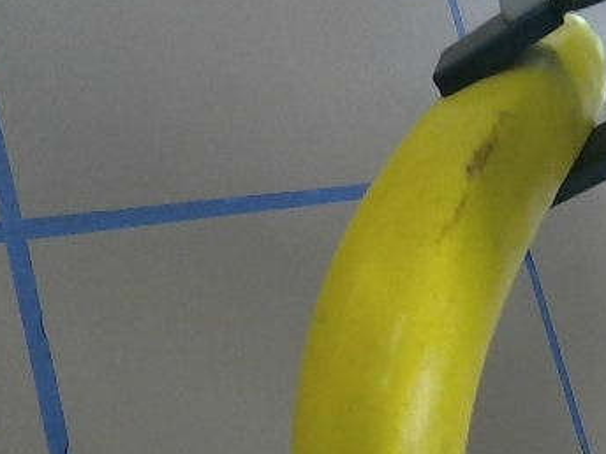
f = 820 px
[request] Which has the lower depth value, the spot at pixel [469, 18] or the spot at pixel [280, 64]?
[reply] the spot at pixel [280, 64]
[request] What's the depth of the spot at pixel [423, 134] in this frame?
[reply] about 0.220 metres
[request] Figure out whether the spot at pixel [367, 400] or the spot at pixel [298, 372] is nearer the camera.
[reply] the spot at pixel [367, 400]
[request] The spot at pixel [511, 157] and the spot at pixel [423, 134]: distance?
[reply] about 0.024 metres
